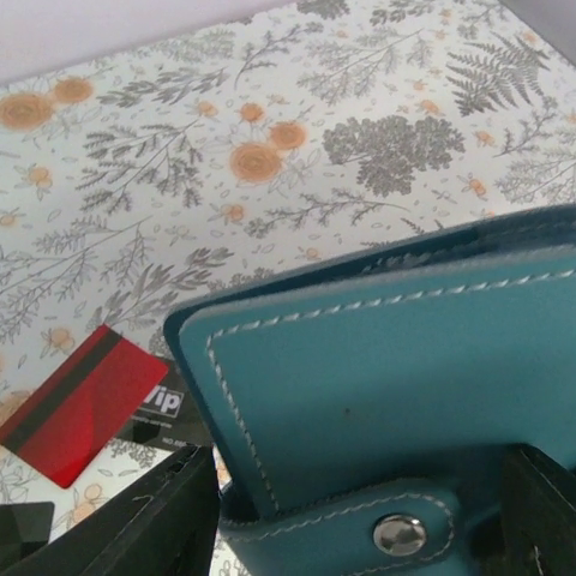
Would turning the camera to the right make the card holder at 437,348 drift toward the edge of the frame? No.
Is the right half of the image free of the red card at 72,414? Yes.
Suppose the red card at 72,414 gets nudged to the right in the picture; would it end up more centred? Yes.
Does the right side of the frame lie nearer to the card holder at 437,348 than the left side does? Yes.
